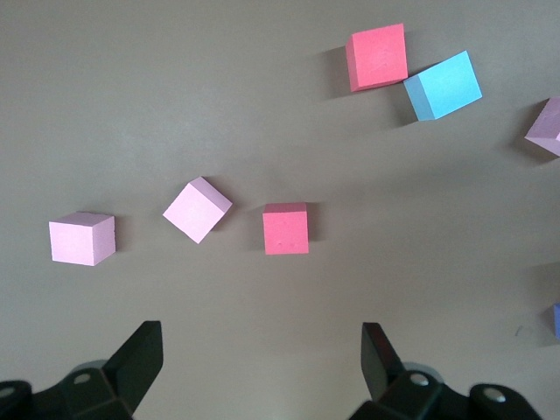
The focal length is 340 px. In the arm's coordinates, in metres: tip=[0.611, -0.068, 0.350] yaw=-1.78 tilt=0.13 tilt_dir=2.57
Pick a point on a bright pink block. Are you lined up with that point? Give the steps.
Bright pink block: pixel (284, 219)
Spot straight below the gripper: (285, 214)
Offset right in the picture: about -0.001 m
Offset up in the picture: about -0.007 m
Picture right, in the arm's axes = (cos(yaw), sin(yaw)) = (cos(-1.78), sin(-1.78)) = (-0.208, -0.978)
Picture up, in the arm's axes = (-sin(yaw), cos(yaw)) = (0.978, -0.208)
Move = offset right * picture right + offset up * picture up = -0.001 * (-0.208, -0.978) + (-0.007) * (0.978, -0.208) = (-0.007, 0.002) m
New position = tip + move = (0.611, -0.068) + (-0.007, 0.002) = (0.604, -0.066) m
Distance to move = sqrt((-0.007)^2 + 0.002^2) = 0.007 m
Lined up (within 0.02 m)? 0.007 < 0.02, so yes
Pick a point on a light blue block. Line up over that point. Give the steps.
Light blue block: pixel (444, 87)
Spot straight below the gripper: (285, 214)
Offset right in the picture: about 0.195 m
Offset up in the picture: about 0.157 m
Picture right, in the arm's axes = (cos(yaw), sin(yaw)) = (cos(-1.78), sin(-1.78)) = (-0.208, -0.978)
Picture up, in the arm's axes = (-sin(yaw), cos(yaw)) = (0.978, -0.208)
Move = offset right * picture right + offset up * picture up = 0.195 * (-0.208, -0.978) + 0.157 * (0.978, -0.208) = (0.113, -0.223) m
New position = tip + move = (0.611, -0.068) + (0.113, -0.223) = (0.724, -0.291) m
Distance to move = sqrt(0.113^2 + (-0.223)^2) = 0.250 m
Lined up to begin with (within 0.02 m)? 0.250 >= 0.02, so no
